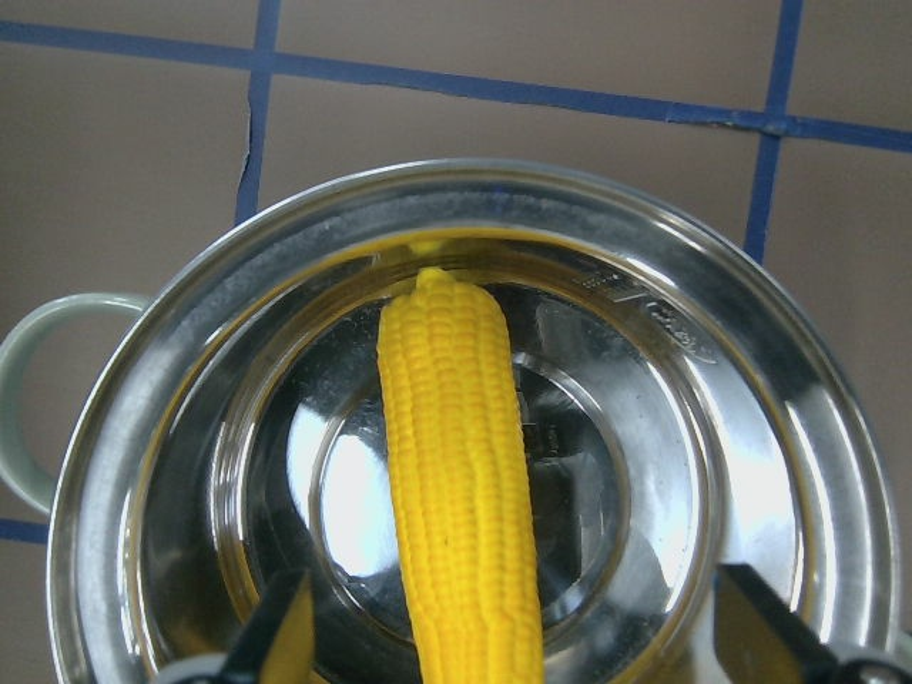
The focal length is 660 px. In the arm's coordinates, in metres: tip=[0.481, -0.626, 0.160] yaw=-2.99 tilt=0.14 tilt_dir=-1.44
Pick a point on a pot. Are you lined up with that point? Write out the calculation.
Pot: at (698, 438)
Where the gripper would land: (497, 527)
Offset right in the image ≈ 0.079 m
Offset up in the image ≈ 0.024 m
Image right, in the arm's axes = (cos(yaw), sin(yaw)) = (cos(-2.99), sin(-2.99)) = (-0.989, -0.151)
Image up, in the arm's axes = (-sin(yaw), cos(yaw)) = (0.151, -0.989)
Move = offset right × image right + offset up × image up = 0.079 × (-0.989, -0.151) + 0.024 × (0.151, -0.989) = (-0.075, -0.036) m
New position = tip + move = (0.481, -0.626) + (-0.075, -0.036) = (0.406, -0.662) m
Distance to move = √((-0.075)² + (-0.036)²) = 0.083 m
Lined up (within 0.02 m)? 0.083 ≥ 0.02, so no
